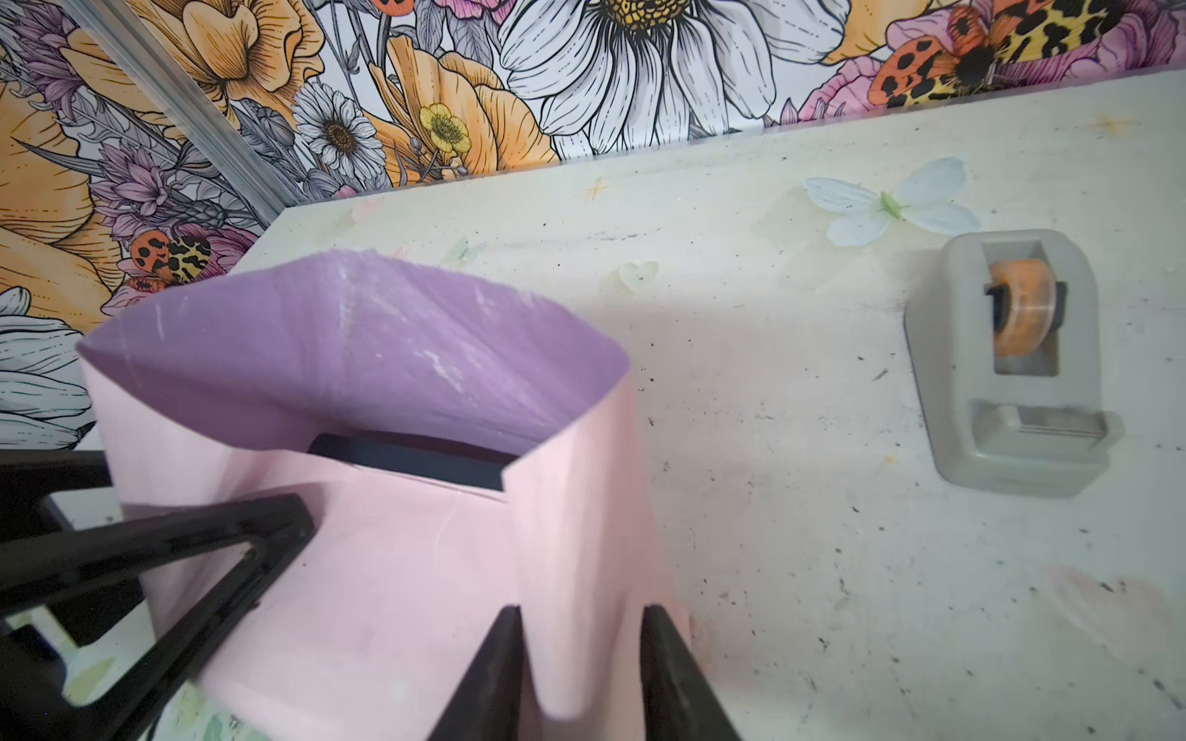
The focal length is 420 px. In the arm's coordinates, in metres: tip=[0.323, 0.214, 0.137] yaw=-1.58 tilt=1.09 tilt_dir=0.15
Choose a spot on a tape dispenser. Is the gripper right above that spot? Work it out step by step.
Tape dispenser: at (1002, 315)
Spot straight below the gripper: (577, 630)
Error right in the picture: about 0.179 m
Error up in the picture: about 0.125 m
Picture right, in the arm's axes = (cos(yaw), sin(yaw)) = (cos(-1.58), sin(-1.58)) = (-0.009, -1.000)
Picture up, in the arm's axes = (-sin(yaw), cos(yaw)) = (1.000, -0.009)
Move = error right * picture right + error up * picture up = 0.179 * (-0.009, -1.000) + 0.125 * (1.000, -0.009) = (0.123, -0.180) m
Goal = tip + move = (0.323, 0.214) + (0.123, -0.180) = (0.446, 0.034) m
Length of the move = sqrt(0.123^2 + (-0.180)^2) = 0.218 m
Lined up (within 0.02 m)? 0.218 >= 0.02, so no
